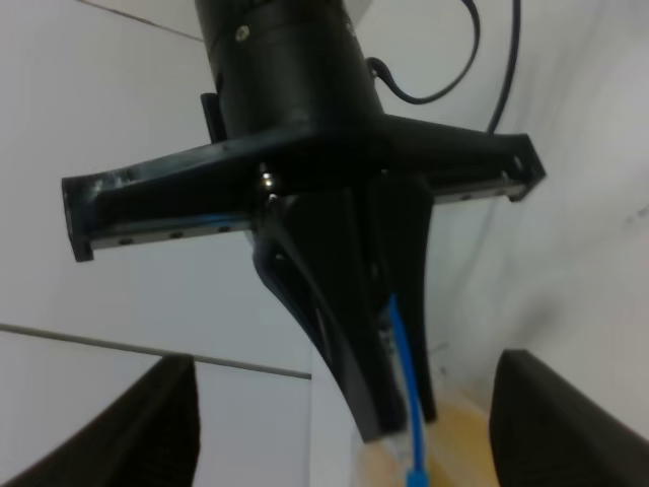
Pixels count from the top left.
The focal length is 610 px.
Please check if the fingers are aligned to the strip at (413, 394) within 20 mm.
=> no
